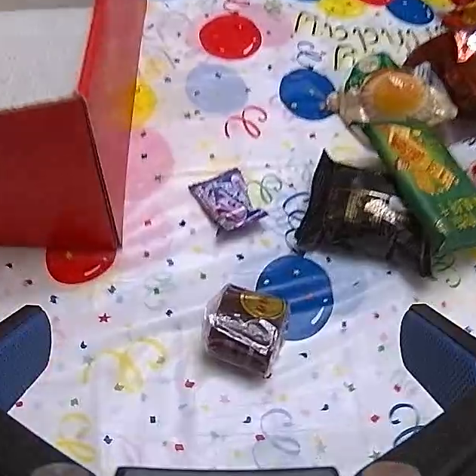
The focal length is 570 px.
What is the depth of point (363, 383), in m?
0.241
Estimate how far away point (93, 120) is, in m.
0.208
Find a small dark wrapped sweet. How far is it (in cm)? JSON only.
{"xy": [245, 330], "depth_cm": 23.0}
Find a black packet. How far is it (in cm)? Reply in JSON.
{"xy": [353, 209], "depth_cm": 27.3}
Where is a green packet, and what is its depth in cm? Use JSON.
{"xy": [435, 178], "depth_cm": 27.0}
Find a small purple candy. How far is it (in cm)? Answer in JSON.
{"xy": [229, 198], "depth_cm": 29.1}
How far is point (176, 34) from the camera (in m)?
0.382
